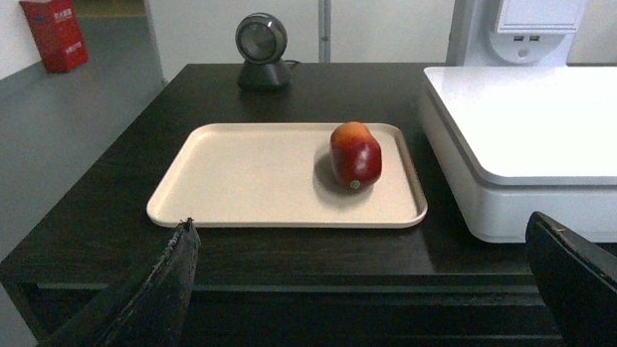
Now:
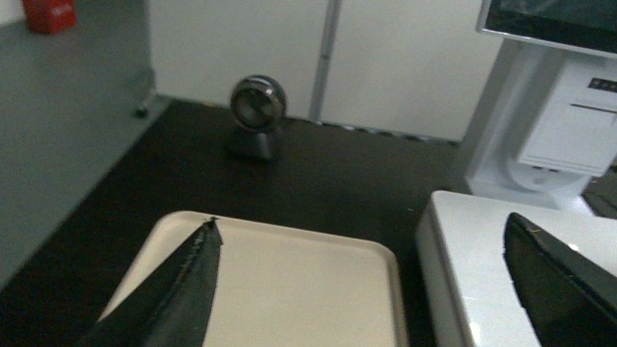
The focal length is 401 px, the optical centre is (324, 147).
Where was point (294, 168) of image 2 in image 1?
[302, 91]
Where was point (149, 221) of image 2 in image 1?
[182, 137]
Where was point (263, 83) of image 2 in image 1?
[262, 16]
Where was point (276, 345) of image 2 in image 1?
[304, 194]
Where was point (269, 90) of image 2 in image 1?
[269, 23]
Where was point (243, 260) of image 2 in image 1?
[267, 150]
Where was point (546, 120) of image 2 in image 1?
out of view
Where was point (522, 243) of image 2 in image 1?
on the gripper
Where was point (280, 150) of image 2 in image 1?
[287, 81]
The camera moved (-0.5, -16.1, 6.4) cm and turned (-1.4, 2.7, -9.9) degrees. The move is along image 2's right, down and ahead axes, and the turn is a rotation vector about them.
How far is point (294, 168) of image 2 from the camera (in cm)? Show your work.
In image 1: (302, 91)
Lens distortion: small
Without the rotation = (302, 91) rotated by (1.4, -2.7, 9.9) degrees = (294, 76)
Shift in y = 76 - 168 = -92 px
Pixels from centre = 76 - 147 = -71 px
Depth = (focal length * move down - pixels from centre * move ahead) / shift = (401 * (-16.1) - (-71) * 6.4) / (-92) = (-6456.1 - (-454.4)) / (-92) = -6001.7 / (-92) = 65.2 cm
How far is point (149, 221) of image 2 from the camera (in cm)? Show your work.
In image 1: (182, 137)
Lens distortion: small
Without the rotation = (182, 137) rotated by (1.4, -2.7, 9.9) degrees = (165, 101)
Shift in y = 101 - 221 = -120 px
Pixels from centre = 101 - 147 = -46 px
Depth = (focal length * move down - pixels from centre * move ahead) / shift = (401 * (-16.1) - (-46) * 6.4) / (-120) = (-6456.1 - (-294.4)) / (-120) = -6161.7 / (-120) = 51.3 cm
